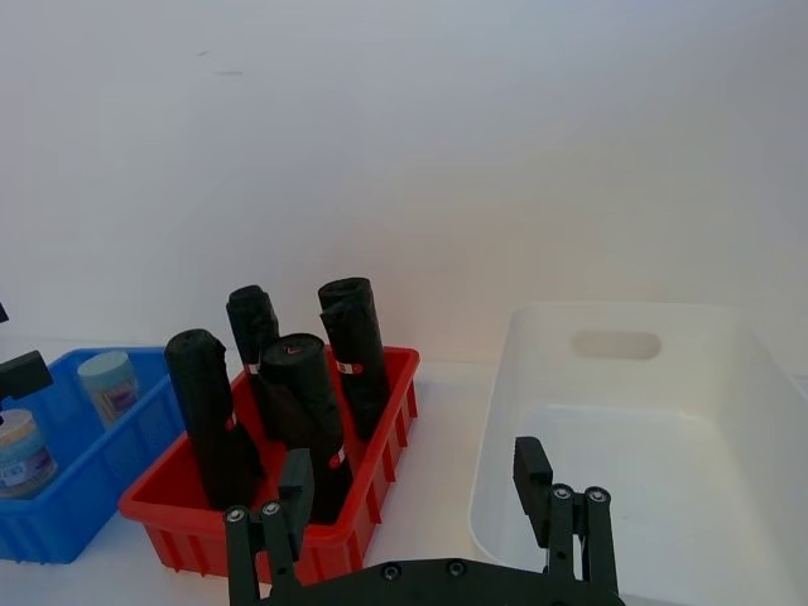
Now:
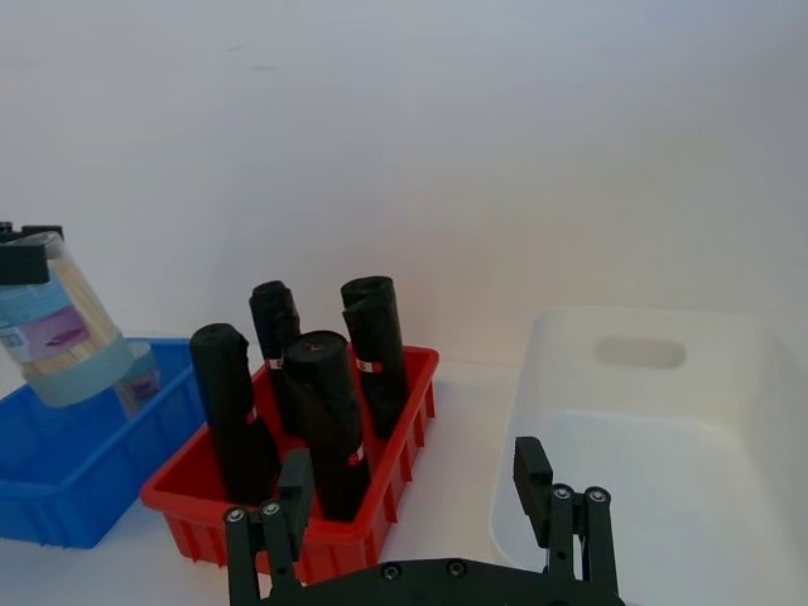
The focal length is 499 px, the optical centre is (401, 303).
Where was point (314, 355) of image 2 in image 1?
[292, 358]
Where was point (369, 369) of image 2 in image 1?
[349, 370]
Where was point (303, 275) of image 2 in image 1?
[278, 279]
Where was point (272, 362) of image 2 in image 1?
[251, 368]
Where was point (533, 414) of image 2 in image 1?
[513, 410]
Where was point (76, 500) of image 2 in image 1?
[52, 515]
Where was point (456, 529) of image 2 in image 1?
[439, 527]
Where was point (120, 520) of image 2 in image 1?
[99, 533]
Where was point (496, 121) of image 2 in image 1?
[469, 121]
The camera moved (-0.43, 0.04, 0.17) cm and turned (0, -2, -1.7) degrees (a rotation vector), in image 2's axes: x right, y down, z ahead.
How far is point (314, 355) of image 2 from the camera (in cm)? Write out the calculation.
Match in image 1: (292, 358)
Lens distortion: small
Corrected for the turn = (292, 358) rotated by (0, 2, 1.7) degrees = (309, 355)
Disparity in x = 309 - 314 = -5 px, too small to triangulate
Depth by eye ~ 33.5 cm
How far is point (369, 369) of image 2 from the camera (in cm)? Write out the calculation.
Match in image 1: (349, 370)
Lens distortion: small
Corrected for the turn = (349, 370) rotated by (0, 2, 1.7) degrees = (365, 368)
Disparity in x = 365 - 369 = -4 px, too small to triangulate
Depth by eye ~ 45.3 cm
